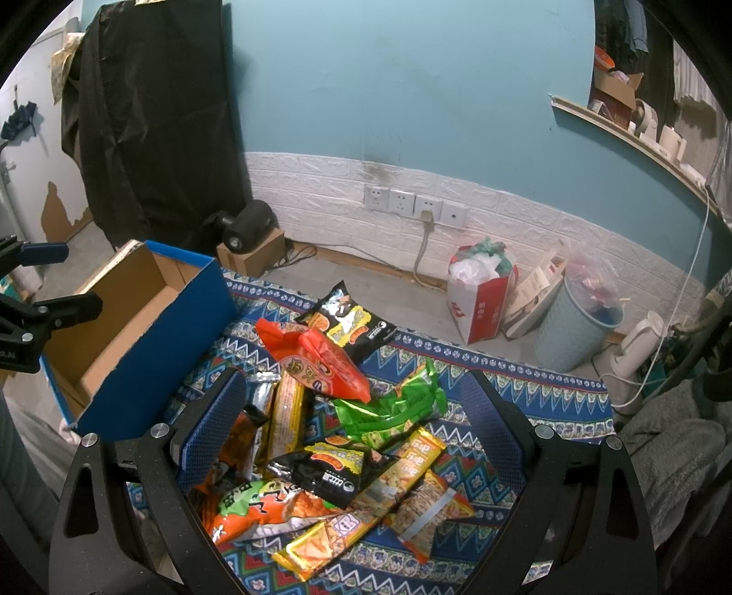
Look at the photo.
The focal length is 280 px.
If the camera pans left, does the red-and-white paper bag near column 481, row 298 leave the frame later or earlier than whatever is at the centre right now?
earlier
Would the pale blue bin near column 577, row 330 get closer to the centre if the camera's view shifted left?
no
